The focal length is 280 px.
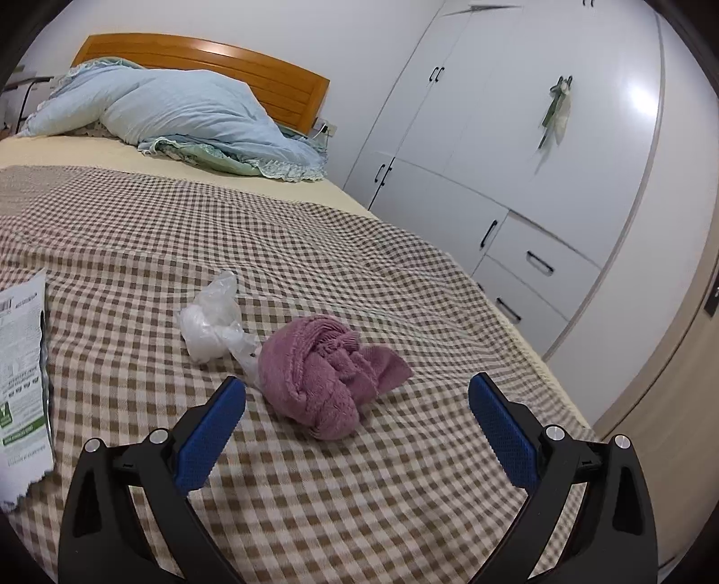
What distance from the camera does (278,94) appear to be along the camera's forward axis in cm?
125.6

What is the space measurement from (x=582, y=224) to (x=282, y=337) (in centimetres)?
95.1

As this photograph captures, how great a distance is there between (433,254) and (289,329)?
38.9 cm

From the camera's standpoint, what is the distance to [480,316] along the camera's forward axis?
1.406ft

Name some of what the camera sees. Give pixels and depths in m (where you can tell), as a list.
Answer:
- torn wrapper [20, 360]
- crumpled clear plastic bag [211, 324]
- balled pink cloth [324, 382]: 0.142 m

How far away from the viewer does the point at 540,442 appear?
60mm

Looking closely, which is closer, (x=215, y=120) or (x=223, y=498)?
(x=223, y=498)

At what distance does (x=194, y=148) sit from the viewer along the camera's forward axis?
1.887 feet

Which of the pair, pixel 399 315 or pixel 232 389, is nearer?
pixel 232 389

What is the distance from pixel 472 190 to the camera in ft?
3.366

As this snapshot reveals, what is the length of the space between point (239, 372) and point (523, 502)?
249 mm

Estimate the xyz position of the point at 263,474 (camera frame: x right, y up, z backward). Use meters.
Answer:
(-0.051, -0.095, -0.121)

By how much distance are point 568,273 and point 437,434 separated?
2.671ft

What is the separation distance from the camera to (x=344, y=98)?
1.496 m

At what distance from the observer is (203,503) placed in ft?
0.297

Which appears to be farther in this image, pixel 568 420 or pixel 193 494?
pixel 568 420

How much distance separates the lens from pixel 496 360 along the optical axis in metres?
0.349

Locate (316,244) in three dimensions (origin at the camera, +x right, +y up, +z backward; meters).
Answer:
(-0.067, 0.086, -0.438)
